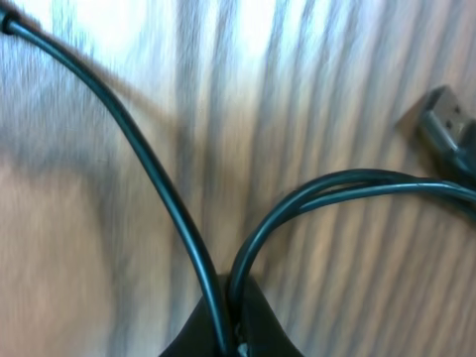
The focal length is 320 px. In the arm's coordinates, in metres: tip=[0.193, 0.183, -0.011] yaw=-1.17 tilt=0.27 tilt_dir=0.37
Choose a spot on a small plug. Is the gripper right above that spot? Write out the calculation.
Small plug: pixel (470, 163)
Where the gripper would land: (233, 278)
Error right in the image ≈ 0.067 m
Error up in the image ≈ 0.039 m
Image right, in the arm's axes = (cos(yaw), sin(yaw)) = (cos(-1.17), sin(-1.17)) = (0.390, -0.921)
Image up, in the arm's axes = (-sin(yaw), cos(yaw)) = (0.921, 0.390)
Move = error right × image right + error up × image up = 0.067 × (0.390, -0.921) + 0.039 × (0.921, 0.390) = (0.062, -0.046) m
New position = tip + move = (0.193, 0.183) + (0.062, -0.046) = (0.255, 0.137) m
Length of the move = √(0.062² + (-0.046)²) = 0.077 m
Lined up (within 0.02 m)? 0.077 ≥ 0.02, so no
